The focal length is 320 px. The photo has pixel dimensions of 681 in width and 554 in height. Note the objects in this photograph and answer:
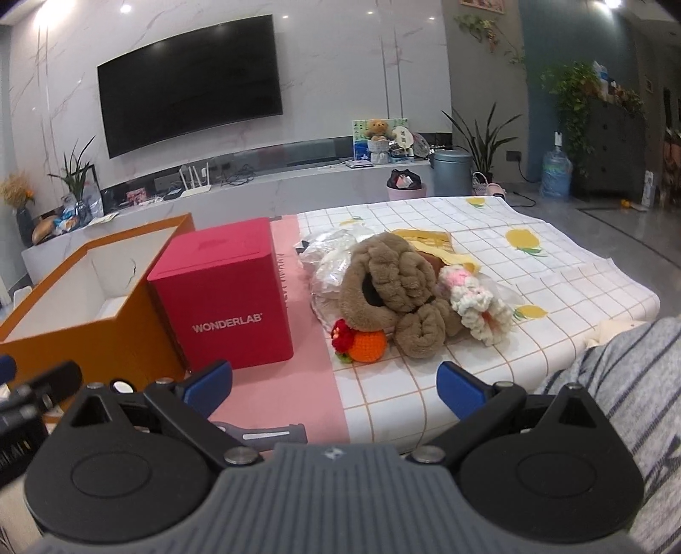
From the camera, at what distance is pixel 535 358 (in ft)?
0.89

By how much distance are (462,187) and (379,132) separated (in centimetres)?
61.4

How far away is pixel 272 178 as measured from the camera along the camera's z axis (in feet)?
5.80

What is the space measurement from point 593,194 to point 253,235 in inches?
122.42

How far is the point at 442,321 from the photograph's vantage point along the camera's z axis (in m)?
0.28

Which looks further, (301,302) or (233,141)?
(233,141)

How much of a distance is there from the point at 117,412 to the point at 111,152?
2.22 meters

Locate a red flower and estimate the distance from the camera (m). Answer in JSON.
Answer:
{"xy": [342, 336], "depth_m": 0.280}

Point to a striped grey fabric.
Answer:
[630,384]

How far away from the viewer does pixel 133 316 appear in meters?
0.22

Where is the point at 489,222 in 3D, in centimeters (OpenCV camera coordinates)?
(31.0, -13.2, 58.3)

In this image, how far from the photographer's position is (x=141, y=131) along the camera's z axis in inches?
60.51

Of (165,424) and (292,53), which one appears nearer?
(165,424)

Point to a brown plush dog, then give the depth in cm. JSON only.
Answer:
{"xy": [396, 290], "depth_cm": 27.8}

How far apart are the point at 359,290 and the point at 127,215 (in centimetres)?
192.7

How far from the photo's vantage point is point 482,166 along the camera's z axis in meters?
1.91

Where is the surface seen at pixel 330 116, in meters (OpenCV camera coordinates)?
(-0.035, -1.075, 1.807)

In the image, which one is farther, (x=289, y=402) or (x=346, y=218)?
(x=346, y=218)

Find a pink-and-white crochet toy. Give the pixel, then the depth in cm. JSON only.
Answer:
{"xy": [477, 305], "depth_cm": 25.9}

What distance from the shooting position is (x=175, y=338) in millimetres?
290

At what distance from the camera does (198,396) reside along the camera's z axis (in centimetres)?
9.6
